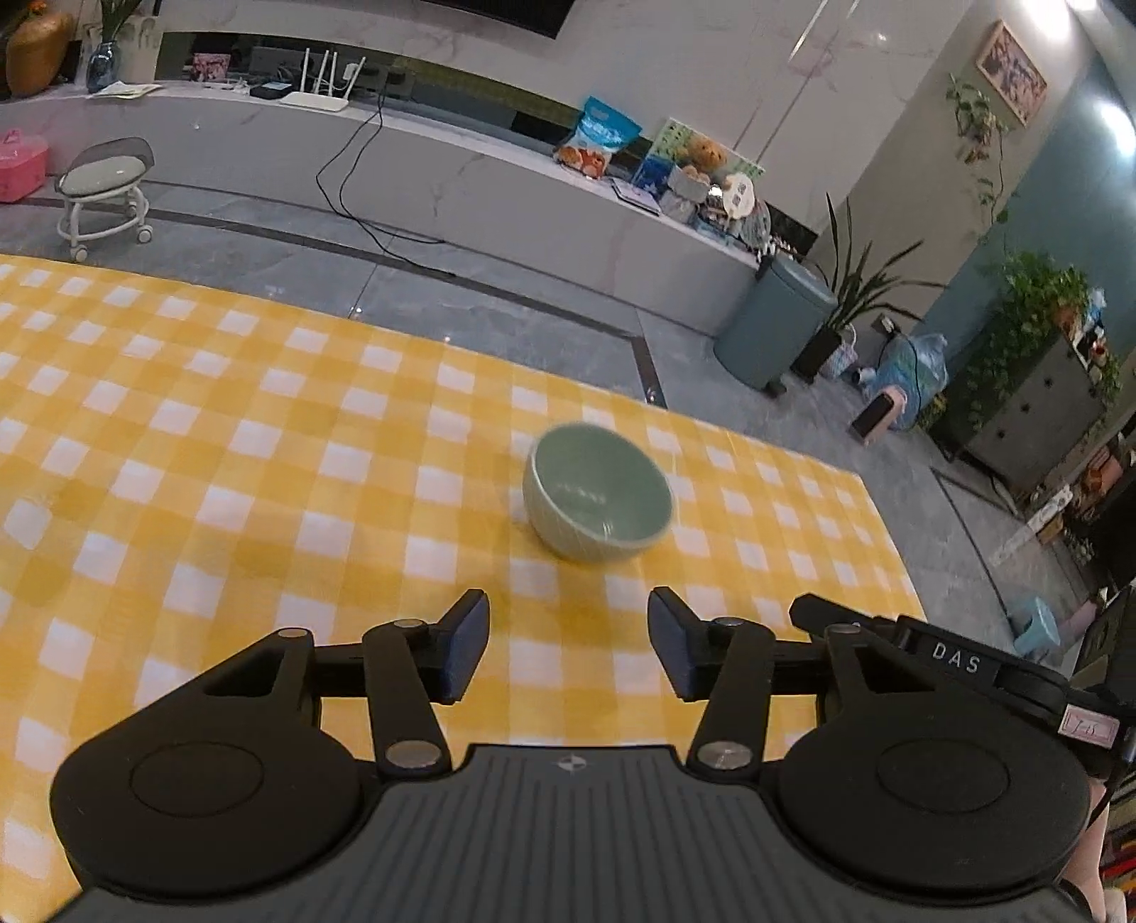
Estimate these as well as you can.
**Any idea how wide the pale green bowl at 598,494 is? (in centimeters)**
9.0 centimeters

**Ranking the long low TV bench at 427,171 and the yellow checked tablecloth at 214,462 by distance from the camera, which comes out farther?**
the long low TV bench

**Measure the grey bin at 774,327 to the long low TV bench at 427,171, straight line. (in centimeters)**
107.2 centimeters

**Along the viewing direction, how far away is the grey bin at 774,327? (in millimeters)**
1426 millimeters

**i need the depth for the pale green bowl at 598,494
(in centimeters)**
34.8 centimeters

